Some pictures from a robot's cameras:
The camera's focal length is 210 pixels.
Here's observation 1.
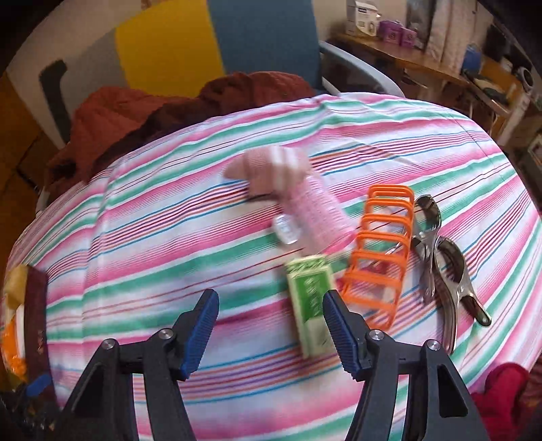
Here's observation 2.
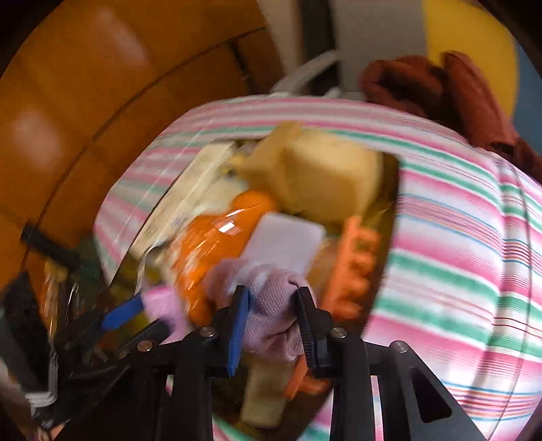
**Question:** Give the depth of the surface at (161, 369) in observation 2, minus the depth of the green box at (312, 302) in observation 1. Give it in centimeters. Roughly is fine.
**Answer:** -8

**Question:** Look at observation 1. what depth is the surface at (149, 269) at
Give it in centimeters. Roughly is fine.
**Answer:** 19

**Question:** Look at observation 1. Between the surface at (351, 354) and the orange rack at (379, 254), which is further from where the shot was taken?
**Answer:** orange rack at (379, 254)

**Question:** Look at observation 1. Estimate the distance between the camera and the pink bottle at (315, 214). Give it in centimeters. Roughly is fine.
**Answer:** 17

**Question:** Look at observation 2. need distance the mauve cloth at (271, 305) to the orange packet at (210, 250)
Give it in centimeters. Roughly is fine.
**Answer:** 7

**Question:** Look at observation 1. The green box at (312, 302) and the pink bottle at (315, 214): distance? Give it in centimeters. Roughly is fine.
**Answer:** 7

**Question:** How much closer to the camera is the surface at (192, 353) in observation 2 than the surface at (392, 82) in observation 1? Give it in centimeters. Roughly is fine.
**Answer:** 29

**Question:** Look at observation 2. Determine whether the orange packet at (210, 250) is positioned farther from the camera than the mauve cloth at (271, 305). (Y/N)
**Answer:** Y.

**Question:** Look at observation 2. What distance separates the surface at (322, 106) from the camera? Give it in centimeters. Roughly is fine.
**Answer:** 33

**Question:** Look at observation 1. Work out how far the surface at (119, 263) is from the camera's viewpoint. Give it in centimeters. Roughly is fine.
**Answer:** 20

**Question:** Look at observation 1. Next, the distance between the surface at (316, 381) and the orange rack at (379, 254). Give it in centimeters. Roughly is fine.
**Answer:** 11

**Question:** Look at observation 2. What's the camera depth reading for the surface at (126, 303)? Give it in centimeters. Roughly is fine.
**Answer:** 15

